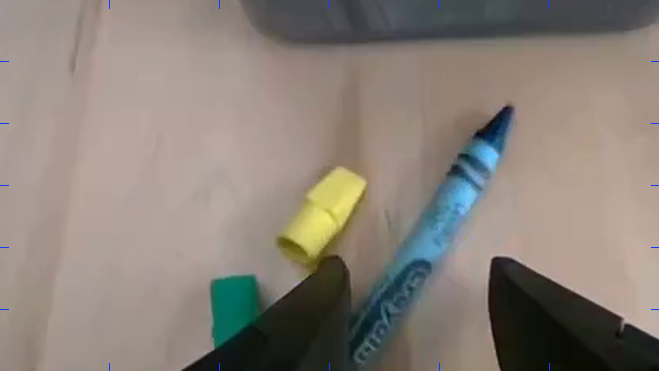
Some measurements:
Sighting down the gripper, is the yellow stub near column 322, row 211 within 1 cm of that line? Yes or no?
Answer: no
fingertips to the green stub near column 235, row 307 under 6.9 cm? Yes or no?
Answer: yes
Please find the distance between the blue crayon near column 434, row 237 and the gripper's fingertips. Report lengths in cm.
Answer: 1.0 cm
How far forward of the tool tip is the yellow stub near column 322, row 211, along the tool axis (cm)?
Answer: 0.9 cm
